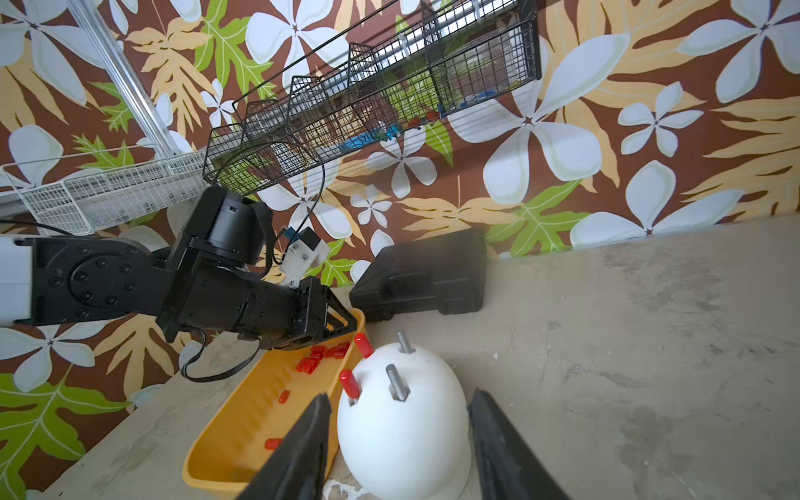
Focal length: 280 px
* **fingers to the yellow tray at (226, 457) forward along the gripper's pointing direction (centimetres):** 13.3
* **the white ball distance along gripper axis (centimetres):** 6.3
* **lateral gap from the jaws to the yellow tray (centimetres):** 20.9 left
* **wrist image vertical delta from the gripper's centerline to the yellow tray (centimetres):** 27.2 down
